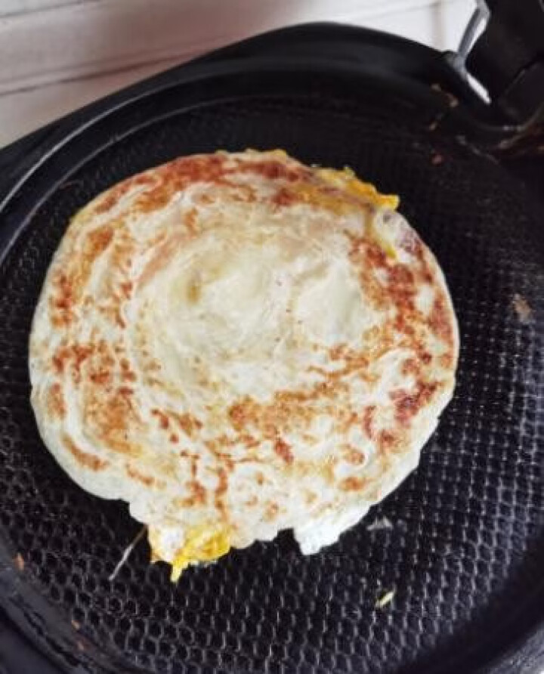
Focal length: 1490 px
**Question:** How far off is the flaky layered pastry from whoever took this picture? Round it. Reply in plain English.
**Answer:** I'd estimate 0.64 m.

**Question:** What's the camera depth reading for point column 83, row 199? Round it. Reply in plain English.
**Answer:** Somewhere near 0.67 m.

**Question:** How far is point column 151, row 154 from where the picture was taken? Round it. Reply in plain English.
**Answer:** About 0.69 m from the camera.

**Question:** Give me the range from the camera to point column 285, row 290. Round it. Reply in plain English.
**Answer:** Roughly 0.65 m.

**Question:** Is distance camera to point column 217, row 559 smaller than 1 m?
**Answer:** Yes.

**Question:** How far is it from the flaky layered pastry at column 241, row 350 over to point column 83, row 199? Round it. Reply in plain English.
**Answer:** Roughly 0.10 m.

